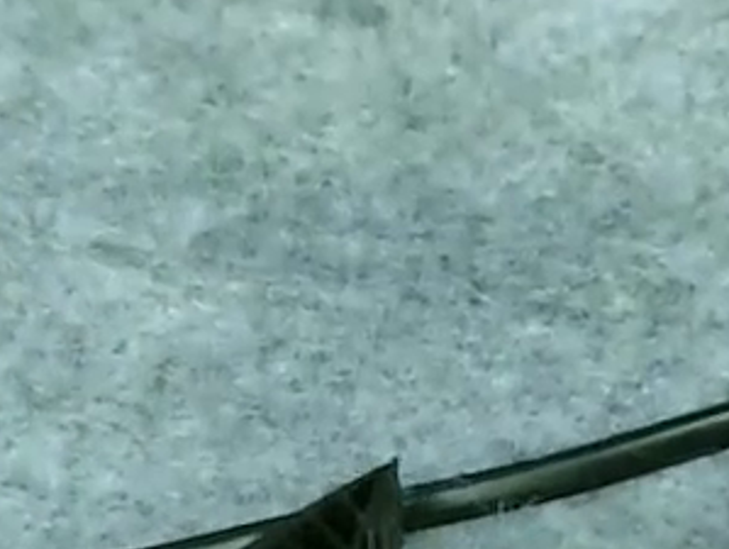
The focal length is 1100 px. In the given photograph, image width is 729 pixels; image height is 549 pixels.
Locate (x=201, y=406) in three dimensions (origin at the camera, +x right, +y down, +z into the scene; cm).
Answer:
(-1.9, 1.6, 13.2)

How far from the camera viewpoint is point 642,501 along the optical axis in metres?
0.132

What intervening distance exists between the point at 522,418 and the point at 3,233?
63mm

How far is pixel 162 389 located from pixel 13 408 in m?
0.018

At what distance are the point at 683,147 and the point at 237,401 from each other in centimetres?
5.9

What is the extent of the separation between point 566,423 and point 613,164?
0.032 metres

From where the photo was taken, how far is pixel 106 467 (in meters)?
0.136

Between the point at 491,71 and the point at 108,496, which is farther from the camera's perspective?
the point at 108,496

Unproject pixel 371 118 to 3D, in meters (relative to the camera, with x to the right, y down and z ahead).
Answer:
(0.001, -0.017, 0.119)

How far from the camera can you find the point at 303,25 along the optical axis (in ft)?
0.383

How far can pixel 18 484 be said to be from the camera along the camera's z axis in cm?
13.7

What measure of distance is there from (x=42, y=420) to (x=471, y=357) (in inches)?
2.03

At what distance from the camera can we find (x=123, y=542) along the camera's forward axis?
0.456ft

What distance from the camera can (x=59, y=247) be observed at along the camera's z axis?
12.7 cm

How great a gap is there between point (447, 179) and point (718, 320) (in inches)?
1.39

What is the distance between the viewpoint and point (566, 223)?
121mm

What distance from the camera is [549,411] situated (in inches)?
5.07

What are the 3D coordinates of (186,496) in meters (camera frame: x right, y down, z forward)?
(-0.022, 0.027, 0.136)

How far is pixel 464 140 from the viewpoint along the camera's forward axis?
119 mm
